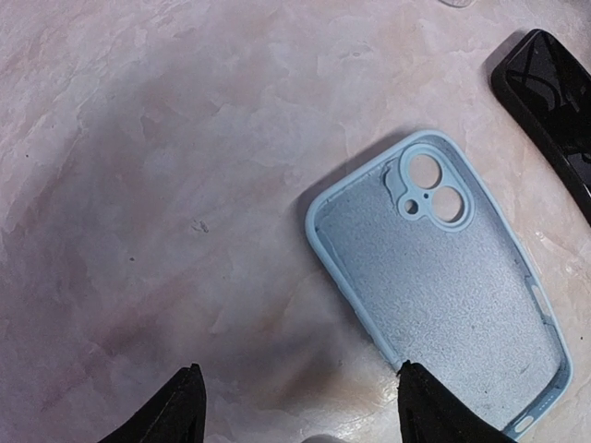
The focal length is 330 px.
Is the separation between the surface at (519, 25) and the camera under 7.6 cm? no
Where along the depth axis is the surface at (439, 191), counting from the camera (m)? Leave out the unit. 0.133
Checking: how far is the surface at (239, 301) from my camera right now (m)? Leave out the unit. 0.129
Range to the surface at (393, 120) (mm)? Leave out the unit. 138
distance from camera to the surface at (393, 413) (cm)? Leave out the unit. 12.1
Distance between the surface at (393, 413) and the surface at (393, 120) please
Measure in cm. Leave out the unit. 13.1
